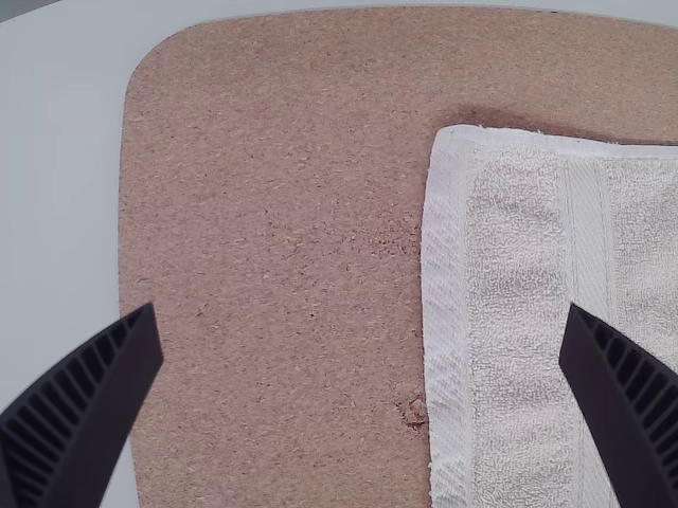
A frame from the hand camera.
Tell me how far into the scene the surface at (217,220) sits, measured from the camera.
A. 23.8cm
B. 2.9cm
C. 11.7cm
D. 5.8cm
A. 23.8cm
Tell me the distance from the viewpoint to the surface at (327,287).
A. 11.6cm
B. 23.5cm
B. 23.5cm
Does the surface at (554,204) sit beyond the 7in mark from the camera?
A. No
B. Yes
B. Yes
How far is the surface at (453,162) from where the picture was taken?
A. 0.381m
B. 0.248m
B. 0.248m
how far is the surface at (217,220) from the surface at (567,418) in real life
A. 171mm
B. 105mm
A. 171mm
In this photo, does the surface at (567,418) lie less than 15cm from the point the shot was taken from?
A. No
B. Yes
A. No
